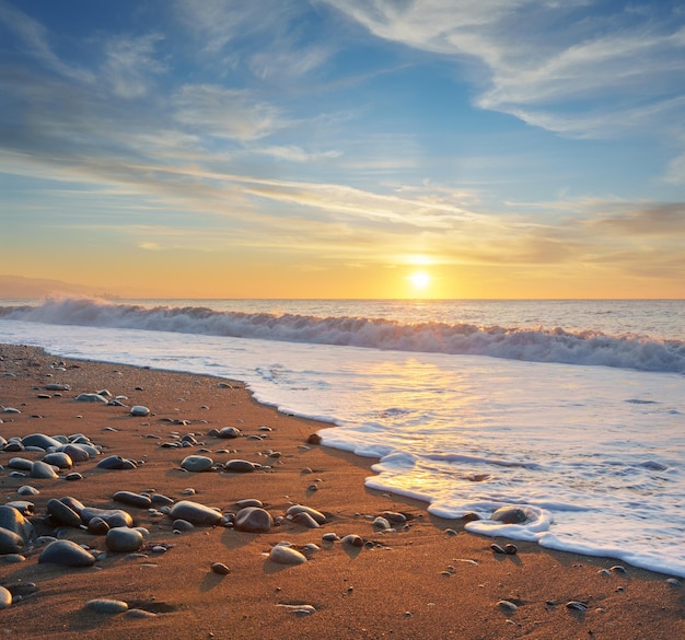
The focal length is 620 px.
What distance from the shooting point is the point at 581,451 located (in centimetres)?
514

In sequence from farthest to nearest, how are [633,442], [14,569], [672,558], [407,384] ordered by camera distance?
1. [407,384]
2. [633,442]
3. [672,558]
4. [14,569]

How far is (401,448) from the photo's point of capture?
17.3 feet

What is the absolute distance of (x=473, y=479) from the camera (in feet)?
14.3

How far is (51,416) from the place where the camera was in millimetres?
6055

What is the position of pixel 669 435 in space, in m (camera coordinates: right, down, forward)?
(3.10, 1.10, 5.84)

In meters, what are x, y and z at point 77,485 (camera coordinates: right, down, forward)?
(-1.60, 0.99, 3.70)

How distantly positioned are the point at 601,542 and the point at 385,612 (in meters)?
1.44

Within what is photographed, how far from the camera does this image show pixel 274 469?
4.53 meters

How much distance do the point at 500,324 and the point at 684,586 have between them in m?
25.7

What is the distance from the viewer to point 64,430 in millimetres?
5434

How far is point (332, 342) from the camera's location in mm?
19391

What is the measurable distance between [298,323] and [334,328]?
6.44 feet

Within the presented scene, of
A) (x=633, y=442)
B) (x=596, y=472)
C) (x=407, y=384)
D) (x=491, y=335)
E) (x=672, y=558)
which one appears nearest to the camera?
(x=672, y=558)

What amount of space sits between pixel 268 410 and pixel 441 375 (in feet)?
15.0

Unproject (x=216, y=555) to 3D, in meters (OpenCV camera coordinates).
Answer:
(-0.58, 1.08, 2.83)

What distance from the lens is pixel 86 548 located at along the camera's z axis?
277cm

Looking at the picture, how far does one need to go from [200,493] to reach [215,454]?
1.07m

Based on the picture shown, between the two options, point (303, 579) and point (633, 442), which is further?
point (633, 442)

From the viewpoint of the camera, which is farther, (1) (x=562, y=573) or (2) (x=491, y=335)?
(2) (x=491, y=335)

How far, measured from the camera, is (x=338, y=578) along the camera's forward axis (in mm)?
2660

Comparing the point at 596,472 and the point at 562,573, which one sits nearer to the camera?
the point at 562,573

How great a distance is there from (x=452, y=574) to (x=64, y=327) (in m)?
25.0
